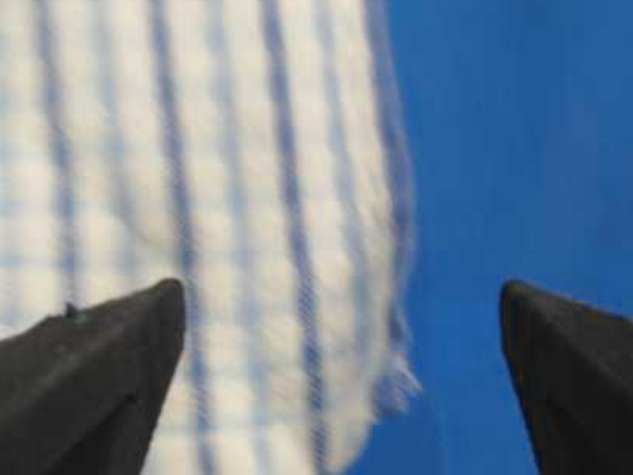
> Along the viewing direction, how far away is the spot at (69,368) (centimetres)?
The spot at (69,368) sits about 11.6 cm away.
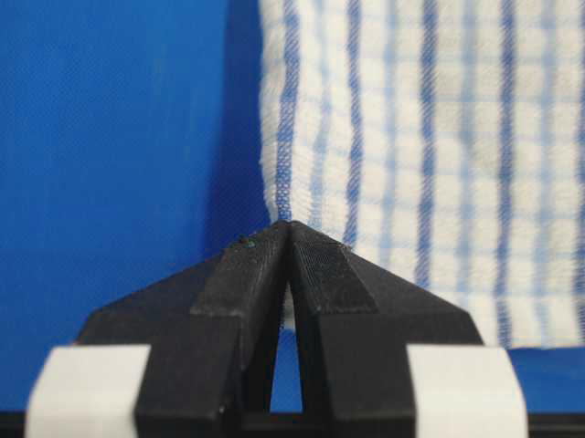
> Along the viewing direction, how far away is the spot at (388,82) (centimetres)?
The spot at (388,82) sits about 20.7 cm away.
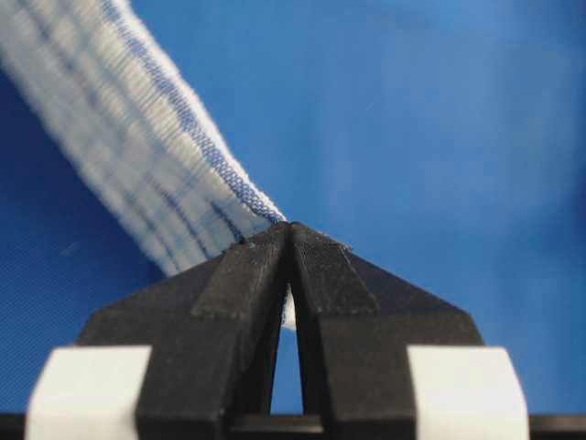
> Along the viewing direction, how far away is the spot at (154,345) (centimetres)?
The spot at (154,345) sits about 8.9 cm away.
